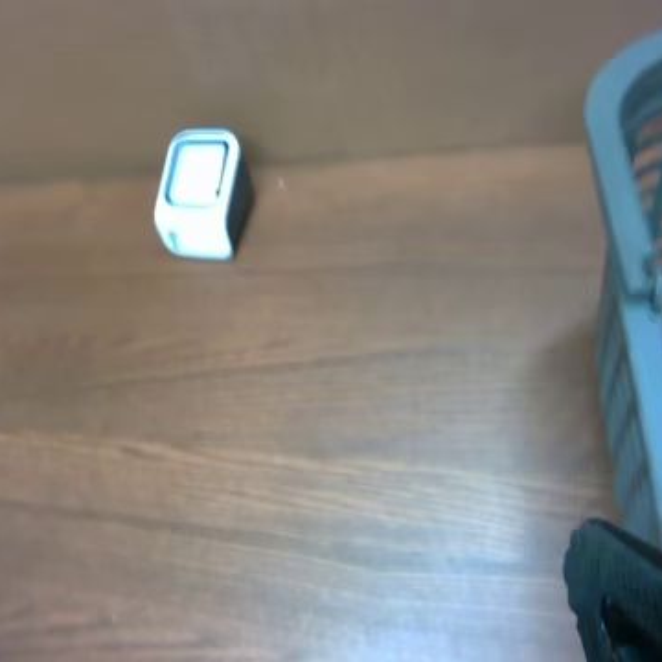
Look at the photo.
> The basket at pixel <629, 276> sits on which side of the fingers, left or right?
Looks like right.
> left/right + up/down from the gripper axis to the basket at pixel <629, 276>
Move 15.9 centimetres right and 2.1 centimetres down.
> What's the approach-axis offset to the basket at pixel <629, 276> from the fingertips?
Around 18.9 centimetres forward.
